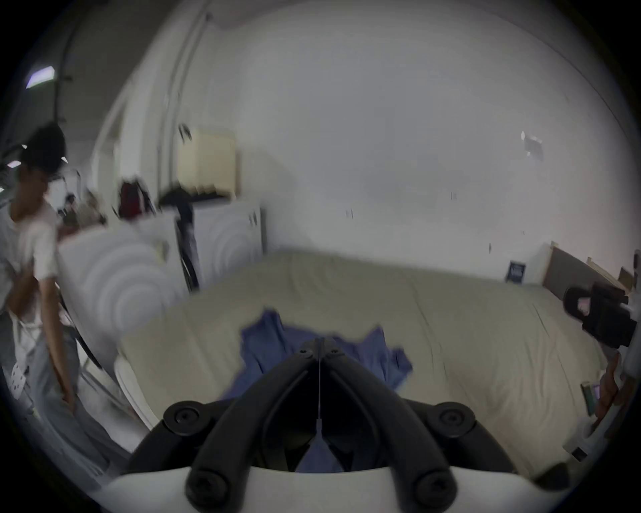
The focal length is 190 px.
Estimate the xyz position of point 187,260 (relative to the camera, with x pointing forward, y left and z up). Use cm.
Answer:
(78.5, 65.7, -1.3)

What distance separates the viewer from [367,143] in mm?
1011

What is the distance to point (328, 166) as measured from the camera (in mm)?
1135

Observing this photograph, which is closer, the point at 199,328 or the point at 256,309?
the point at 199,328

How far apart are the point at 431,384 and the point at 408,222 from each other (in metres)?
0.945

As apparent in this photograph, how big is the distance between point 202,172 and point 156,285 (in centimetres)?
74.2

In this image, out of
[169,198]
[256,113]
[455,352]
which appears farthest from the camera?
[256,113]

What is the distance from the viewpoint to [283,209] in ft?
4.370

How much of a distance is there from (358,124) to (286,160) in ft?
1.795

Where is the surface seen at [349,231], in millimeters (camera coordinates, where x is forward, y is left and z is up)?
(1222, -189, 166)

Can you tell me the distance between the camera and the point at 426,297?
719 millimetres

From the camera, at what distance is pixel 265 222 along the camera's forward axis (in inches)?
55.75

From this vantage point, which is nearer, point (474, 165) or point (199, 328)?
point (199, 328)

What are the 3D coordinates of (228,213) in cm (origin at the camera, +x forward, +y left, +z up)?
(93.1, 50.0, 23.9)

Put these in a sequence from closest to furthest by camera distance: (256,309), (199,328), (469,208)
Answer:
(199,328) → (256,309) → (469,208)

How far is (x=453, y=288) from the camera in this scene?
2.615ft

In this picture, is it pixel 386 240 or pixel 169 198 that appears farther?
pixel 386 240

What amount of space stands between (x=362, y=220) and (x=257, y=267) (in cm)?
69.4

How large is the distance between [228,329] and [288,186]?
104.9 cm

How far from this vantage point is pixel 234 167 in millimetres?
1191

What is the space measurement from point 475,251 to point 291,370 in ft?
4.443

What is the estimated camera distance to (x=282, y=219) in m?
1.359

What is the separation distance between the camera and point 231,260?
3.328 feet
